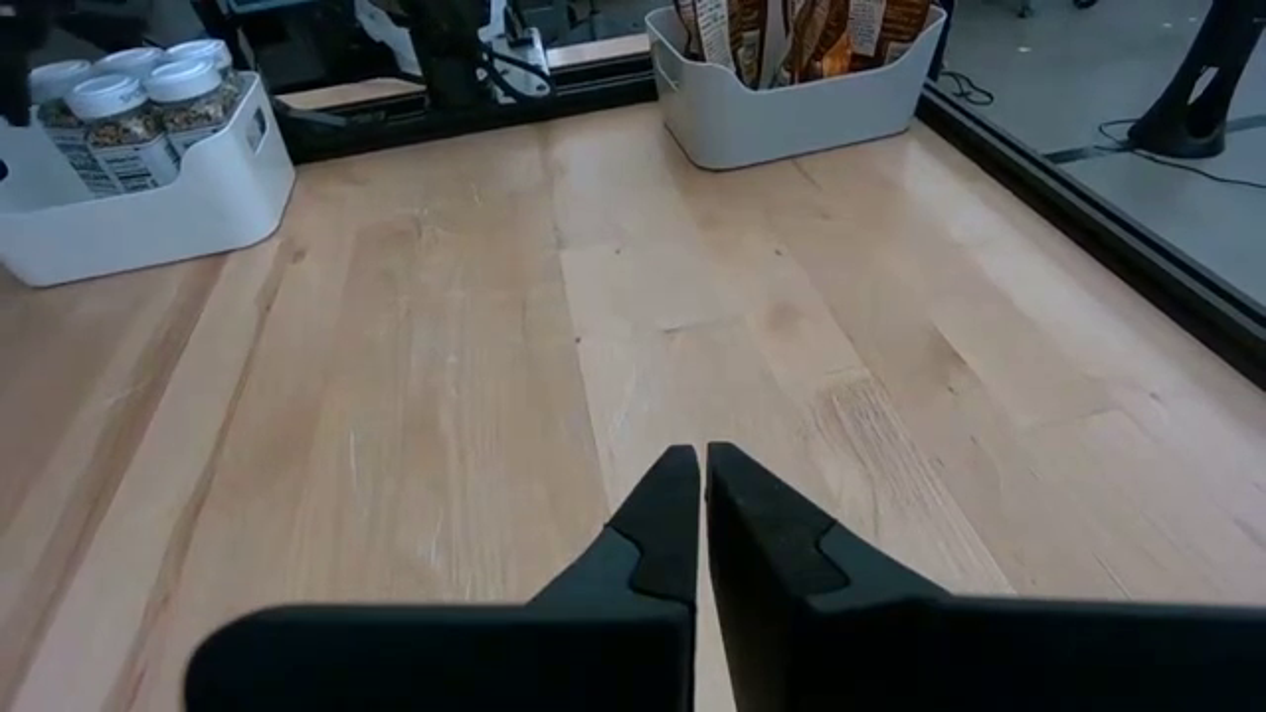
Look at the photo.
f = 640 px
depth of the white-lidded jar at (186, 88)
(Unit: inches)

Roughly 16.4in.

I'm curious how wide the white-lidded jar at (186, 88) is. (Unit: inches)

Roughly 1.8in.

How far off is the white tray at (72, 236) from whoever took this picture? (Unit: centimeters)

Roughly 41.3cm.

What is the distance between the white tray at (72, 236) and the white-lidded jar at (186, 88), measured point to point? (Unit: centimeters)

Roughly 12.2cm.

